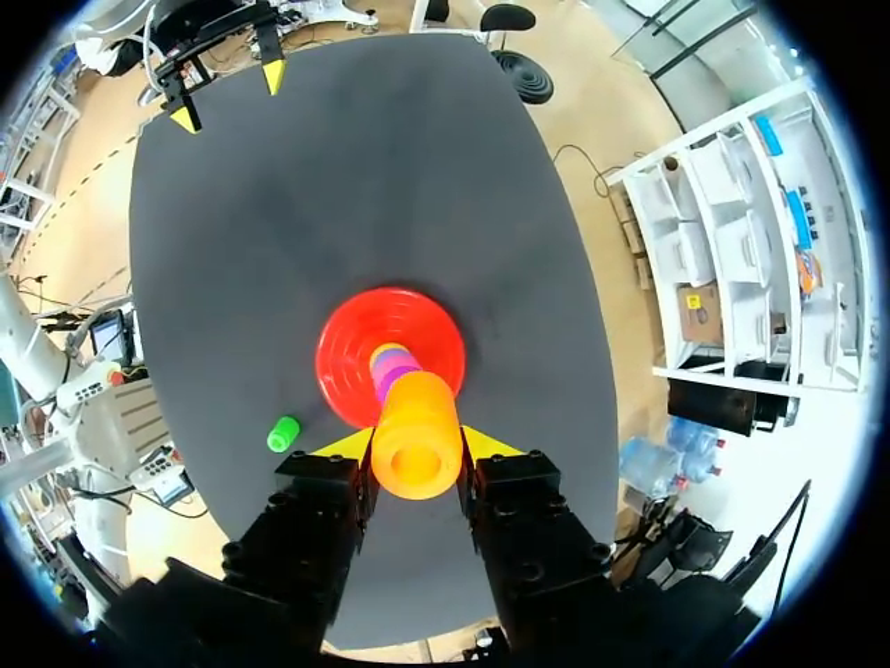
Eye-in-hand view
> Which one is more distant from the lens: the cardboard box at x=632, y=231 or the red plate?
cardboard box
